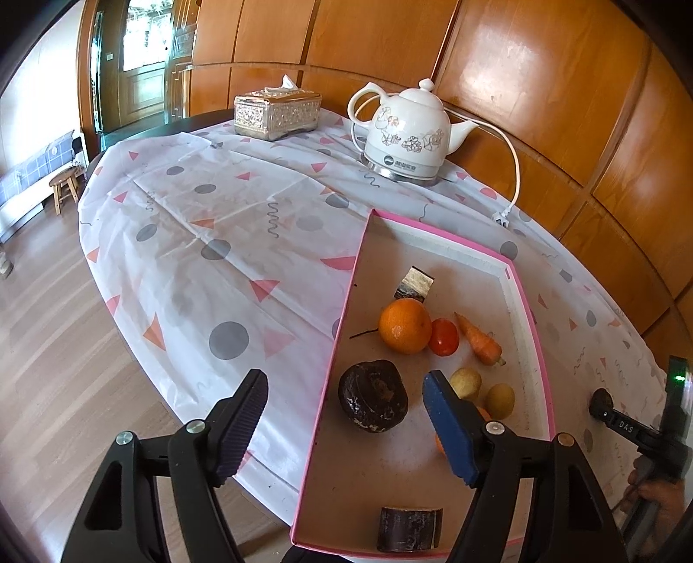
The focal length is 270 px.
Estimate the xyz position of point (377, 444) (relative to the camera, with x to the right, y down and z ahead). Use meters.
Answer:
(0.021, 0.090, 0.150)

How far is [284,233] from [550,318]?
355mm

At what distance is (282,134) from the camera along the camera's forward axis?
1.488 feet

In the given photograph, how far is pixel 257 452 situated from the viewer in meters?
0.146

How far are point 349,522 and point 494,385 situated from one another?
0.521 feet

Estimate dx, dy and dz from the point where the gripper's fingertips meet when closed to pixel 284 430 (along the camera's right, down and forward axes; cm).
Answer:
(-3.7, 4.5, 1.9)

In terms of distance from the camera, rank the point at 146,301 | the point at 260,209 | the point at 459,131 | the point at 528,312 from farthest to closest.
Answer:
the point at 459,131 → the point at 260,209 → the point at 528,312 → the point at 146,301

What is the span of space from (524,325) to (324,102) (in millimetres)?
679

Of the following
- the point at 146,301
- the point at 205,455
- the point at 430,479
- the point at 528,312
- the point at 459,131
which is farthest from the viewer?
the point at 459,131

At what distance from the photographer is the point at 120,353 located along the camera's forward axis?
0.179 m

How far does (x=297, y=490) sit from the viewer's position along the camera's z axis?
0.135 m

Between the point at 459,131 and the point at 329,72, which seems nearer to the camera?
the point at 459,131

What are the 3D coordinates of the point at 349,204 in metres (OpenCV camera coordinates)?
(0.006, -0.123, 0.321)

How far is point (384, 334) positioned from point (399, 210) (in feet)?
0.721

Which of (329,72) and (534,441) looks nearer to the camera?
(534,441)

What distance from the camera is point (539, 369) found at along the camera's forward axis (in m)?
0.186

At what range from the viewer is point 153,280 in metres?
0.196

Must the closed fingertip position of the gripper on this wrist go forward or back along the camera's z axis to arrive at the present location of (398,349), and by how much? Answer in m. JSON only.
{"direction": "forward", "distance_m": 0.047}

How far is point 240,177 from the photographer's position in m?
0.328

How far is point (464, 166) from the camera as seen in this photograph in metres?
0.464

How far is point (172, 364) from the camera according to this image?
17.2cm

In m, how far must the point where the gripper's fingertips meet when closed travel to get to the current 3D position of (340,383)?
0.022

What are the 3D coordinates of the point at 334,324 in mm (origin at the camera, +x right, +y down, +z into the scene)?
(-8, 18, 203)

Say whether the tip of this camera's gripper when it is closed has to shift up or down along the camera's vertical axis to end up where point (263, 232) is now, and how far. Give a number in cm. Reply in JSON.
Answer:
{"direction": "up", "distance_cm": 10.5}

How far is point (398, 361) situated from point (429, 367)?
26mm

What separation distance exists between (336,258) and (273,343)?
0.110 metres

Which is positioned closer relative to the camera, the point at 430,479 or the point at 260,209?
the point at 430,479
